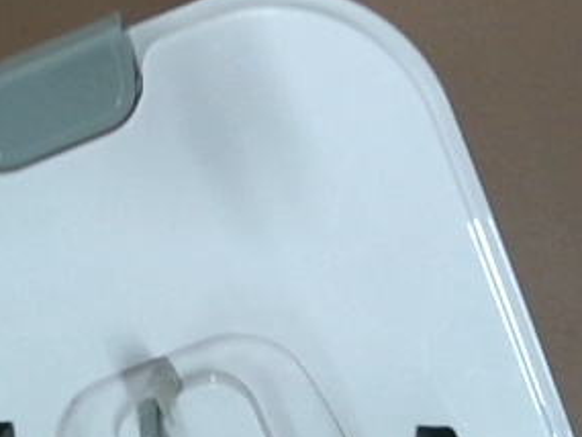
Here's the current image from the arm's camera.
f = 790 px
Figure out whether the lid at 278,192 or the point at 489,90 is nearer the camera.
The lid at 278,192.
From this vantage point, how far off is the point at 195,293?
25.8 centimeters.
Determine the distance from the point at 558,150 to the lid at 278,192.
20.9 centimeters.
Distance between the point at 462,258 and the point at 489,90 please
16.6 centimeters.
